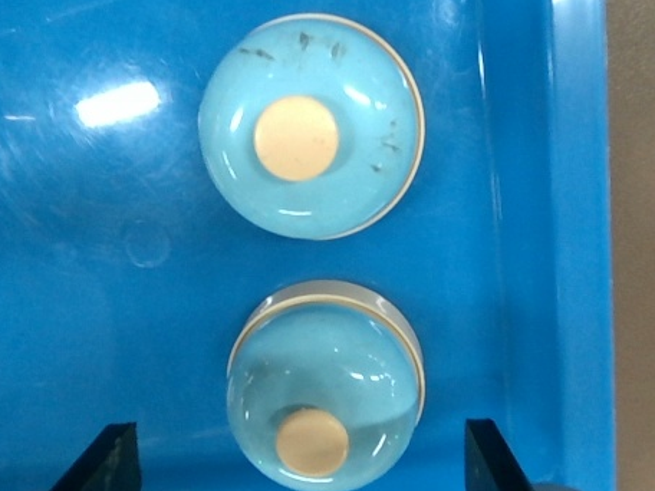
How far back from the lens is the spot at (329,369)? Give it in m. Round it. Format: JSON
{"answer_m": 0.15}
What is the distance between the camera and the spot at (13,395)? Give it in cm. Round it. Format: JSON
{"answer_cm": 21}
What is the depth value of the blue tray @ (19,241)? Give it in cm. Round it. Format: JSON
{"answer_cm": 19}
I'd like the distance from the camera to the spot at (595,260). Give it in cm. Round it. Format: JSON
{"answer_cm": 14}
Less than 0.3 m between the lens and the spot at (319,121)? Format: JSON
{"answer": true}
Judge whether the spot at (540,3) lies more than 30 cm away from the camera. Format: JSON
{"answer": false}
